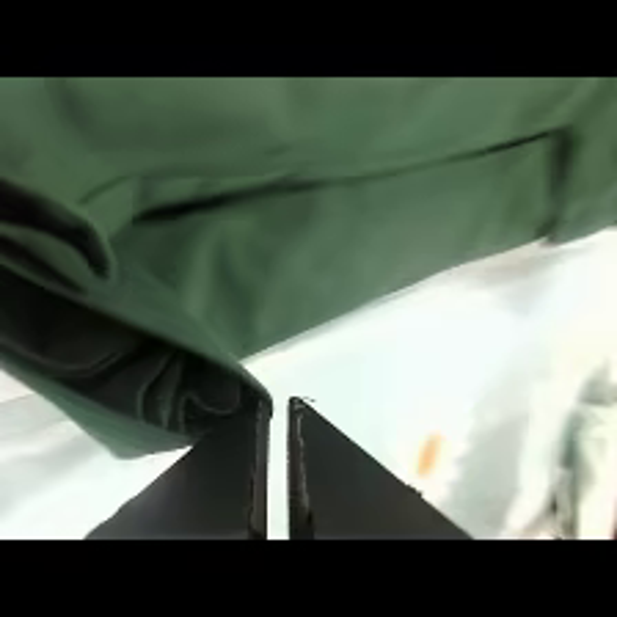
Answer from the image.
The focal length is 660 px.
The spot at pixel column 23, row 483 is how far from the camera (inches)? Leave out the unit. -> 8.9
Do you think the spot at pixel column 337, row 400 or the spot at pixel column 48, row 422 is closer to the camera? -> spot at pixel column 48, row 422
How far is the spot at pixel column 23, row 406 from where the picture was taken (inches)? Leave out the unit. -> 8.6
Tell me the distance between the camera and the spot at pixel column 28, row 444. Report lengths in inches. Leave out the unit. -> 8.8
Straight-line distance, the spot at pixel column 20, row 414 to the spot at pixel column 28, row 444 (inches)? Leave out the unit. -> 0.5
